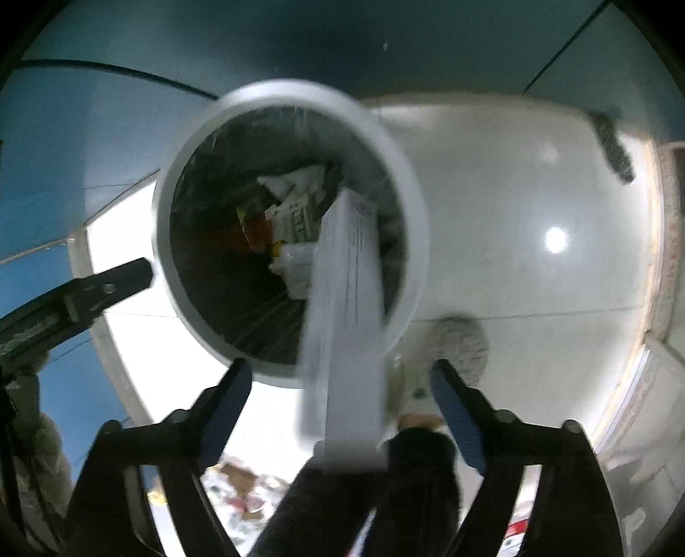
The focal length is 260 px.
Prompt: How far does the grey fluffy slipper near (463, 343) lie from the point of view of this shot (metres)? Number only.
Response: 0.412

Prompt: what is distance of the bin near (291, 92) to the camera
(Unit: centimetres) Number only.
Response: 13.3

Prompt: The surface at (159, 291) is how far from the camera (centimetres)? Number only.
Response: 59.7

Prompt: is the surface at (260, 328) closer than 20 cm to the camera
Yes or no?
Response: No.

